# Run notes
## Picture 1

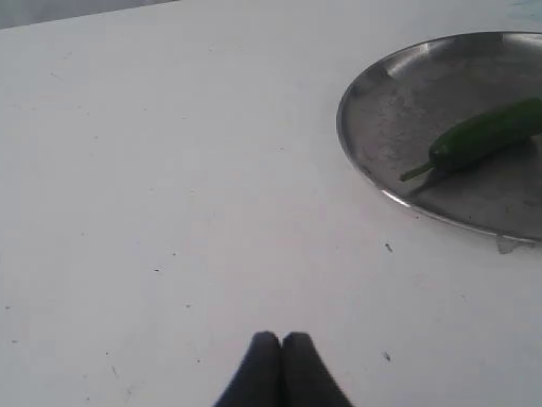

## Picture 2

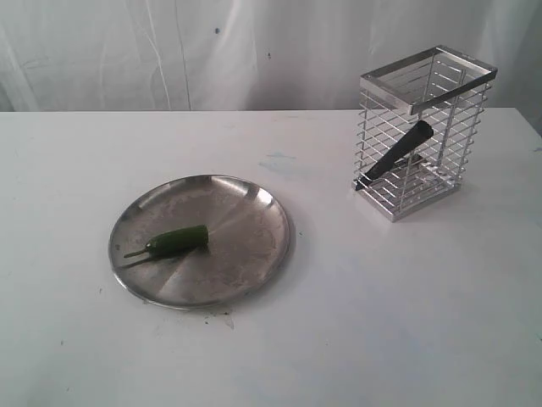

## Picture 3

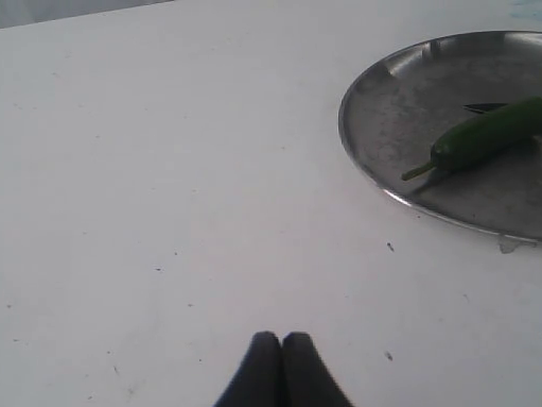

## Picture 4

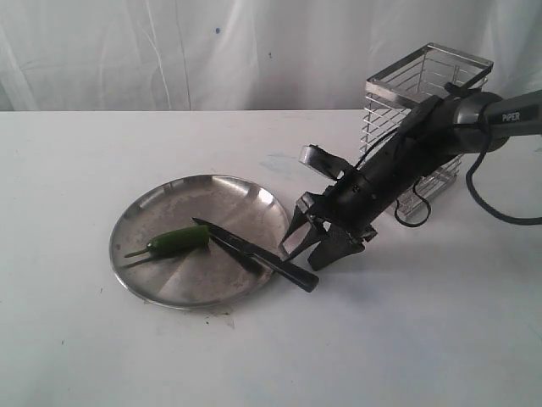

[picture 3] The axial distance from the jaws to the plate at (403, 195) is 9 inches.
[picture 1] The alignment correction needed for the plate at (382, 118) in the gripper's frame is 3 inches right and 0 inches up.
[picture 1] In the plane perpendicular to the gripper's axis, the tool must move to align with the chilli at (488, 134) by 5 inches right and 0 inches up.
